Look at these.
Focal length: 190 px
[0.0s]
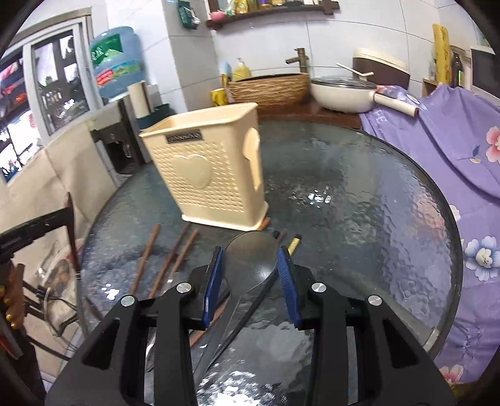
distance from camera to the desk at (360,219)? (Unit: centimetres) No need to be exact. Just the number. 25
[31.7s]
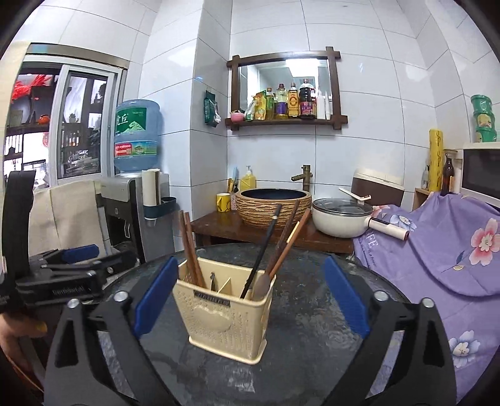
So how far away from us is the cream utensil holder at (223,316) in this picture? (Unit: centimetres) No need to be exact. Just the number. 22
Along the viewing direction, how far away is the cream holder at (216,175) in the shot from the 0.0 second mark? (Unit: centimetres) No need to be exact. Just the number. 22
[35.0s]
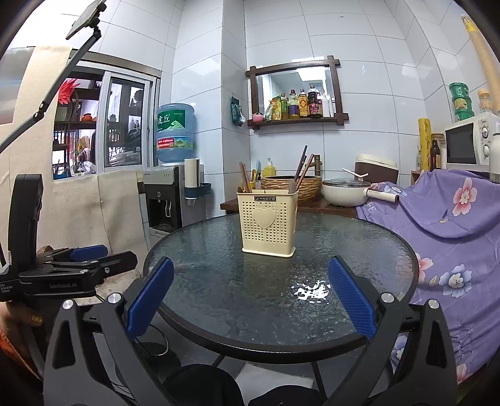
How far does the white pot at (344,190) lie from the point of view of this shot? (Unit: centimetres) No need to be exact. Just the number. 88
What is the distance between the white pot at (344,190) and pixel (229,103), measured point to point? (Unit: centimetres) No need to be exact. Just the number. 95
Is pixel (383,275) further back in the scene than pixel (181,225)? No.
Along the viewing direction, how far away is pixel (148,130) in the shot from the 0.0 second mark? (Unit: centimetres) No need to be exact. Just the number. 22
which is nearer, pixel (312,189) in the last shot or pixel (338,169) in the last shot pixel (312,189) in the last shot
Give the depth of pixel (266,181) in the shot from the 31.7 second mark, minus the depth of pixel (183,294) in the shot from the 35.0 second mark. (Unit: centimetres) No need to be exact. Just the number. 93
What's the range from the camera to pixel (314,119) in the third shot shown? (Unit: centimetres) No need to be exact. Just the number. 121
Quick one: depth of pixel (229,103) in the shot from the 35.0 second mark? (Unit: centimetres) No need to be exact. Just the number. 123
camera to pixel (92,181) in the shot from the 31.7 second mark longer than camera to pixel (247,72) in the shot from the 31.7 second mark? No.
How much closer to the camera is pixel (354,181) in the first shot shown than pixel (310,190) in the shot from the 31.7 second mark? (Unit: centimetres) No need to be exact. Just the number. 84
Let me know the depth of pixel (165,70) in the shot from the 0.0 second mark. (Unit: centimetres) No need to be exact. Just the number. 74
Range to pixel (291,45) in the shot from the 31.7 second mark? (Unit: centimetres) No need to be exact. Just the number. 98
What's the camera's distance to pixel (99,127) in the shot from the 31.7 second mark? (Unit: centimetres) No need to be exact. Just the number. 86
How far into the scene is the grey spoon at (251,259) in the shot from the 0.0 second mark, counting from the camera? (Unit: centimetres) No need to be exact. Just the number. 12
